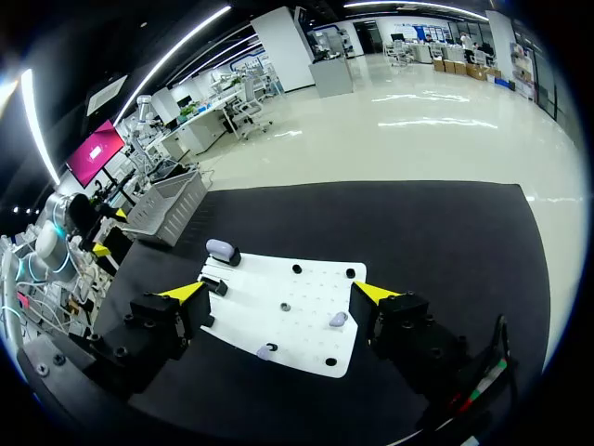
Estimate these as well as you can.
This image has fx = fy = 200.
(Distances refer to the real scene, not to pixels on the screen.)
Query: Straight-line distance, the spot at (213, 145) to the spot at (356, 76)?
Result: About 376.1 centimeters.
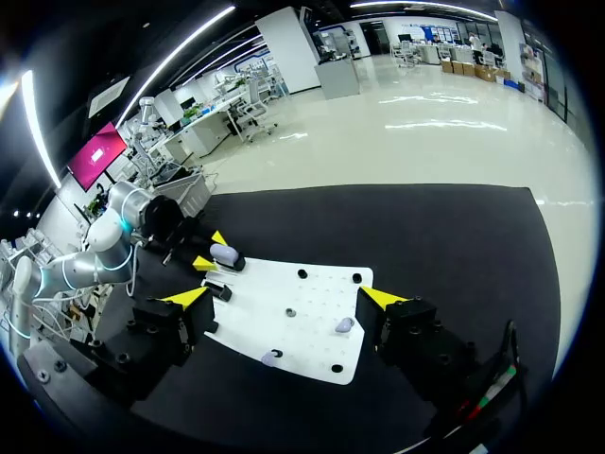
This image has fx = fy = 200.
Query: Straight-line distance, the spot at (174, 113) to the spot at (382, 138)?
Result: About 543.6 centimeters.
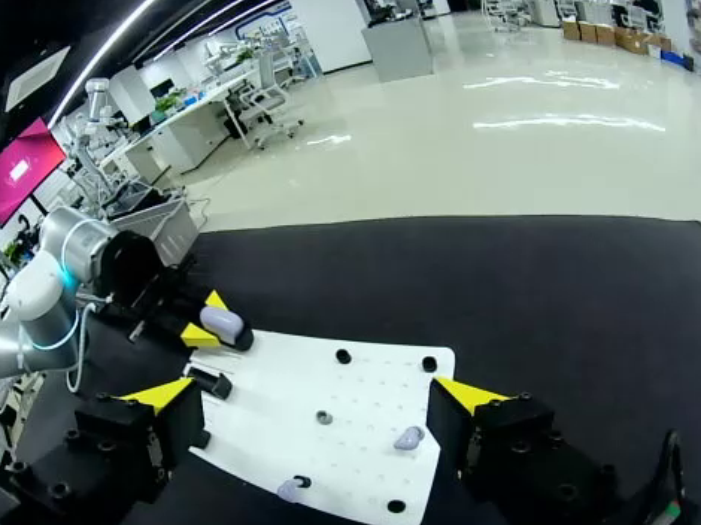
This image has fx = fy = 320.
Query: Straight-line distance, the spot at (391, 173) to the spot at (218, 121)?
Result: About 283.4 centimeters.
